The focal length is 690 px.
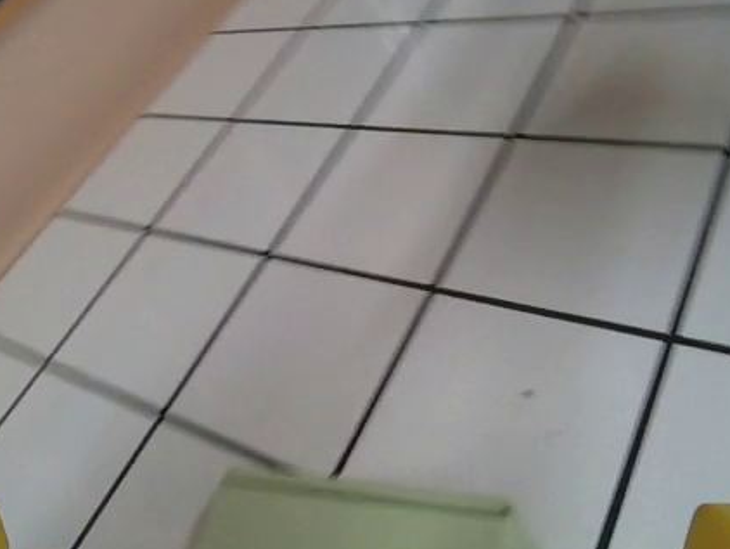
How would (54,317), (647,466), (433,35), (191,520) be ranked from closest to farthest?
(647,466) → (191,520) → (54,317) → (433,35)

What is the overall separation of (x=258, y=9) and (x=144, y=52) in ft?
0.325

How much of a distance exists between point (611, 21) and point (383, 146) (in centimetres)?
14.3

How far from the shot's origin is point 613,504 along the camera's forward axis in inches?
8.97

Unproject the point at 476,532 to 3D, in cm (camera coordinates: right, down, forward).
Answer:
(3.3, 7.7, 20.5)

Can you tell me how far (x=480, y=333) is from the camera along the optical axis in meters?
0.288

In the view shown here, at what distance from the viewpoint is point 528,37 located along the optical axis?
0.405 m

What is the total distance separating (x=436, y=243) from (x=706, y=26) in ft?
0.593

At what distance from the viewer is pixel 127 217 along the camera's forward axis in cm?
43.8

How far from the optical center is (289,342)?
1.060 ft

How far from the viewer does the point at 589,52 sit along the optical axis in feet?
1.235

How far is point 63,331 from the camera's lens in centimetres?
38.8

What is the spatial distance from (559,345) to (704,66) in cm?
17.0

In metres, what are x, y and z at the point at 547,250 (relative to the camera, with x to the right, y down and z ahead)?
(0.079, -0.010, 0.303)

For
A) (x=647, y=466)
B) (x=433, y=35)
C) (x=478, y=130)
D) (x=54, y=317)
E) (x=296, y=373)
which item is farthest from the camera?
(x=433, y=35)

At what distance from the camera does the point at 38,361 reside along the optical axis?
1.244 ft

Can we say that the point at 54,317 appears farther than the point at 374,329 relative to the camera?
Yes

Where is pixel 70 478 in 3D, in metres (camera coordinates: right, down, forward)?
(-0.141, 0.097, 0.317)

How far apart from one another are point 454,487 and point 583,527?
4.7 cm

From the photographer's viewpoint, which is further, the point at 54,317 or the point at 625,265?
the point at 54,317

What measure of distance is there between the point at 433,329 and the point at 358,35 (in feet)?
0.854

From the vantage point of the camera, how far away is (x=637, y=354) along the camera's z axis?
0.258 metres

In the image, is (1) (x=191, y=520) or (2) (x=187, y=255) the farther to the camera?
(2) (x=187, y=255)
